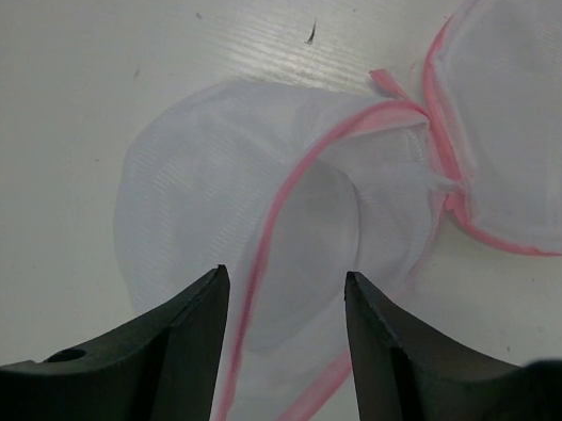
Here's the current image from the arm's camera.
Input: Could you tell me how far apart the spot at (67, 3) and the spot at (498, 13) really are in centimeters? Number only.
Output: 25.9
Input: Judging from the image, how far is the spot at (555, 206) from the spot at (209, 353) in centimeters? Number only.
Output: 23.4
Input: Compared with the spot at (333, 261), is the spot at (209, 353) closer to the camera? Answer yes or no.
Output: yes
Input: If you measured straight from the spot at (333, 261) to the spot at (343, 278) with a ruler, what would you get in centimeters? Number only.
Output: 1.4
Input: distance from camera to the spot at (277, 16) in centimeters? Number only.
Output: 25.3
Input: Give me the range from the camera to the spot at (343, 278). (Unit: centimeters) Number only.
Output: 27.7
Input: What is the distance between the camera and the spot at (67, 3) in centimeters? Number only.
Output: 26.9
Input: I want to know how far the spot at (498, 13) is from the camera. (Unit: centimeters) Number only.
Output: 23.5
